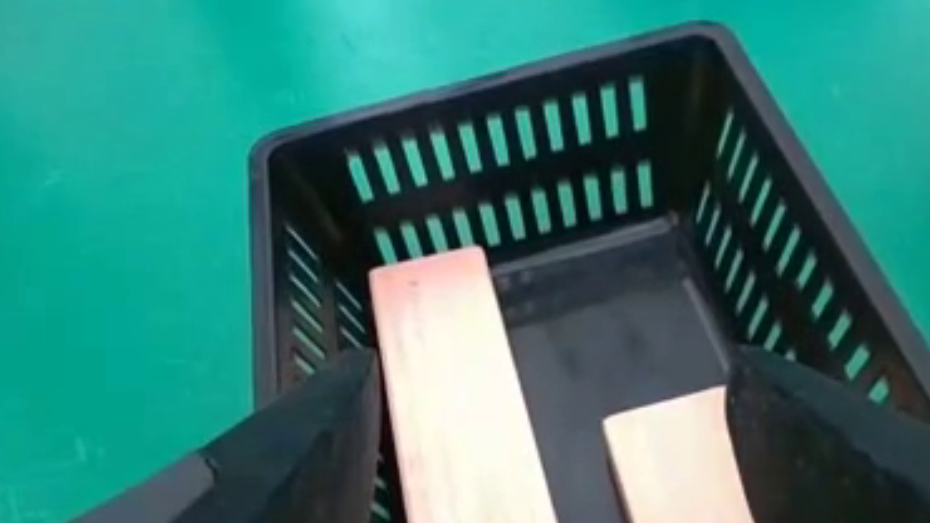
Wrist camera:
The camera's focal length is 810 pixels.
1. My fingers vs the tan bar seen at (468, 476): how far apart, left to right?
0.01 m to the left
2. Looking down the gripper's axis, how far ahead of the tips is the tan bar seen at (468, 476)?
Approx. 0.04 m
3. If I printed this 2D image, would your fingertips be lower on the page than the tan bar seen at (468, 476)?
No
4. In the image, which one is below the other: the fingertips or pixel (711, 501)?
Pixel (711, 501)
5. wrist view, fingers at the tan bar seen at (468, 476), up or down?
Down
